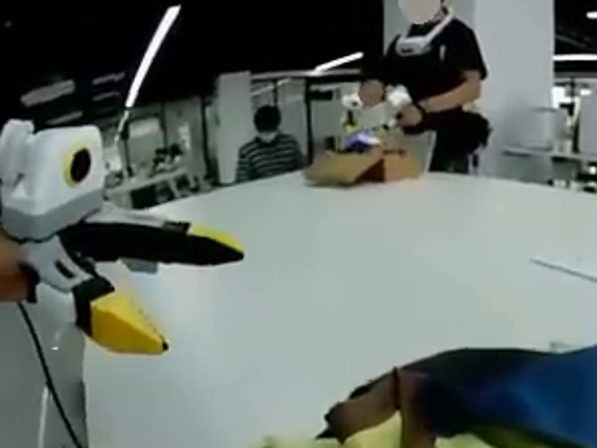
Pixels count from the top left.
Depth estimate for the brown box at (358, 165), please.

approx. 1364 millimetres

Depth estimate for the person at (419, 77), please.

approx. 1608 millimetres

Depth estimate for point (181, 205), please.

approx. 1638 millimetres

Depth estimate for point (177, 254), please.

approx. 299 millimetres

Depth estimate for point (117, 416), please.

approx. 347 millimetres

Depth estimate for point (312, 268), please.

approx. 633 millimetres

